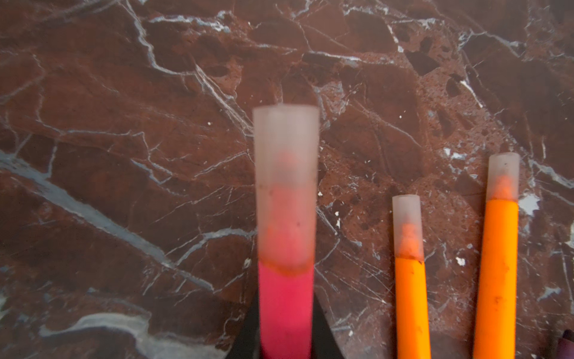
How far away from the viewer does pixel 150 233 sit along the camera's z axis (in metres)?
0.11

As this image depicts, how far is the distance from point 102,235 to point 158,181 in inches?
1.45

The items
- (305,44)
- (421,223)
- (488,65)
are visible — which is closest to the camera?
(421,223)

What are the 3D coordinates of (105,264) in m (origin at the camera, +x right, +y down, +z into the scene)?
(-0.093, 0.041, 0.104)

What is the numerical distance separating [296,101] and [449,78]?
138 mm

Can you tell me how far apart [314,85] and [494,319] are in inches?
6.85

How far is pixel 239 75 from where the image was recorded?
5.61 inches

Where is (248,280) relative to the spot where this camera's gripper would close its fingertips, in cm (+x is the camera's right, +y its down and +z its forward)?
(-2.0, 0.2, 1.7)

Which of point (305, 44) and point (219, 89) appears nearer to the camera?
point (219, 89)

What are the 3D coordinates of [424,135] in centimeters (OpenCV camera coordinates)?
(10.5, -3.0, 15.3)

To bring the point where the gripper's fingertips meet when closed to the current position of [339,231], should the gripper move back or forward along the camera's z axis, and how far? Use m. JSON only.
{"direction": "forward", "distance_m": 0.031}

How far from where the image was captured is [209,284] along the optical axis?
10.8cm

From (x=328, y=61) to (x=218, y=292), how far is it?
0.17m

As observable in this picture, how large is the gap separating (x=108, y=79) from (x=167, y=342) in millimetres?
149

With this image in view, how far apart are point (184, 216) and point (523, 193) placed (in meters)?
0.24

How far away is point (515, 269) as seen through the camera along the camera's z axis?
0.12 meters

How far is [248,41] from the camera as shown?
15.1 cm

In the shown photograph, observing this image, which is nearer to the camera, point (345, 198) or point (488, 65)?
point (345, 198)

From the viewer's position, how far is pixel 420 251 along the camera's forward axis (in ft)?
0.39

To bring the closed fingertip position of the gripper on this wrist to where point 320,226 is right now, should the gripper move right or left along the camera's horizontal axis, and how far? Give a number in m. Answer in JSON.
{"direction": "right", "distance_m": 0.022}

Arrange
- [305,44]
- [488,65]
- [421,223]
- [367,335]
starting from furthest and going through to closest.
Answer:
1. [488,65]
2. [305,44]
3. [421,223]
4. [367,335]

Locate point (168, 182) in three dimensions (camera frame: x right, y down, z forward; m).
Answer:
(-0.069, 0.002, 0.118)

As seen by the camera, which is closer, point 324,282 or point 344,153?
point 324,282

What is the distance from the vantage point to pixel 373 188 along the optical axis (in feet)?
0.45

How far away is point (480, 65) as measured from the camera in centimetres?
18.1

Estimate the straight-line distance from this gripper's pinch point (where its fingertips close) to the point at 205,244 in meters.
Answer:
0.05

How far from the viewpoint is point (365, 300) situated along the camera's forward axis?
11.7 centimetres
